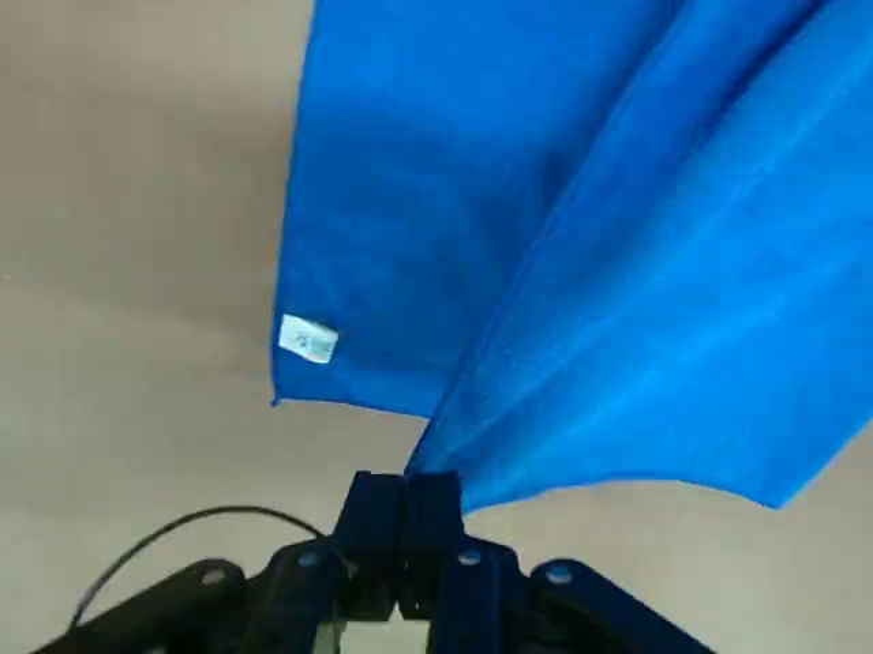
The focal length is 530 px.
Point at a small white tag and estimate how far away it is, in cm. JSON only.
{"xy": [310, 338], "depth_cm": 31.8}
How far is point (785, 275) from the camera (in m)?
0.29
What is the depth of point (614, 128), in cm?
25.8
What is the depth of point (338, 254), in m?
0.29
